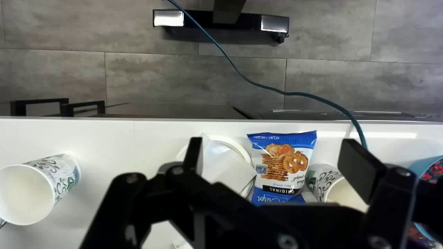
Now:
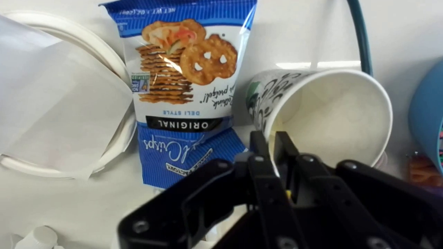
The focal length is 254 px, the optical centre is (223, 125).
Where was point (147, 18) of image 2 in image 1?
[267, 141]
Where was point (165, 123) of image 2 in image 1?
[273, 189]
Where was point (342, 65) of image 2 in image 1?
hidden
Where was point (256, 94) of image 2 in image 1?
[314, 177]
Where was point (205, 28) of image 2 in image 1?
[294, 148]
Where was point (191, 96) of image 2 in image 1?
[287, 178]
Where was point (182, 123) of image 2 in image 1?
[282, 190]
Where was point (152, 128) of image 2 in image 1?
[264, 190]
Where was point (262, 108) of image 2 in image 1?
[320, 186]
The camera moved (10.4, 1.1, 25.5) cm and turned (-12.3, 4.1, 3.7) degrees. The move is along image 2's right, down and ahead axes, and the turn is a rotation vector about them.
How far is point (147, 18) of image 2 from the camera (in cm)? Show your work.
In image 1: (267, 141)
Lens distortion: small
Corrected for the turn = (267, 141) rotated by (12.3, -4.1, -3.7) degrees = (248, 84)
Shift in x = 248 - 147 = 101 px
Pixels from centre = 248 - 223 = 25 px
Depth = (focal length × move right - pixels from centre × move ahead) / shift = (254 × 10.4 - 25 × 25.5) / 101 = (2641.6 - 637.5) / 101 = 2004.1 / 101 = 19.8 cm
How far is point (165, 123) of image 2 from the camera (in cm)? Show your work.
In image 1: (273, 189)
Lens distortion: small
Corrected for the turn = (273, 189) rotated by (12.3, -4.1, -3.7) degrees = (255, 130)
Shift in x = 255 - 165 = 90 px
Pixels from centre = 255 - 223 = 32 px
Depth = (focal length × move right - pixels from centre × move ahead) / shift = (254 × 10.4 - 32 × 25.5) / 90 = (2641.6 - 816) / 90 = 1825.6 / 90 = 20.3 cm
